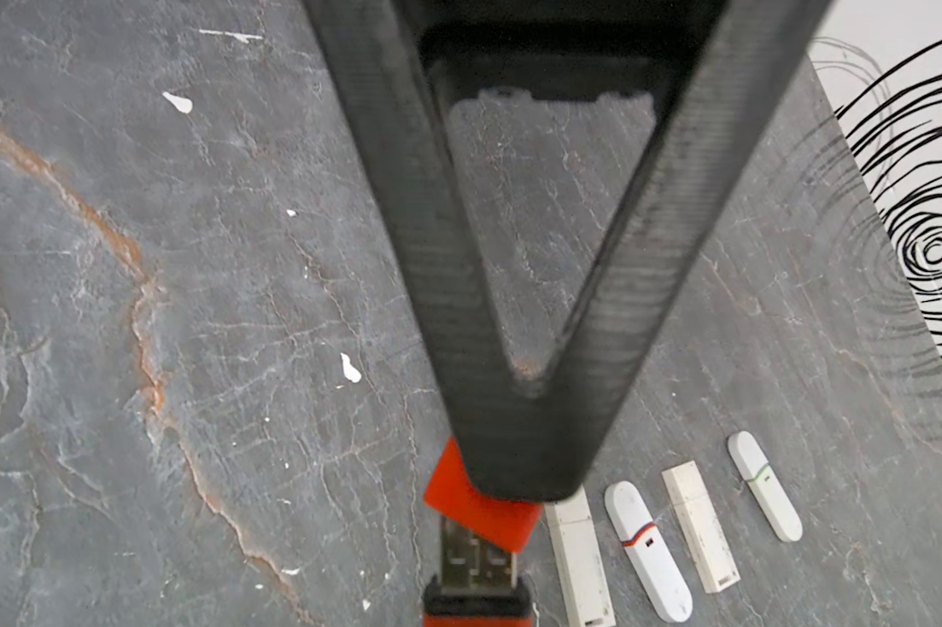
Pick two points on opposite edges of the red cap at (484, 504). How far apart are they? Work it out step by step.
Actual size ≈ 1.7 cm
Endpoints: (435, 468), (529, 538)
Apparent size = √((529 − 435)² + (538 − 468)²) = 117 px
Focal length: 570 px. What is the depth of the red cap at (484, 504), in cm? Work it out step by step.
Distance from the camera = focal length × actual size ÷ apparent size = 570 × 1.7 ÷ 117 = 8.3 cm
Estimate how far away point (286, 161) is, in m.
0.24
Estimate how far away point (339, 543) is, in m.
0.20
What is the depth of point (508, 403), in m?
0.07
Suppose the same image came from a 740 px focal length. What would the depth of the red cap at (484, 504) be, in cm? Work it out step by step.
Distance from the camera = focal length × actual size ÷ apparent size = 740 × 1.7 ÷ 117 = 10.8 cm
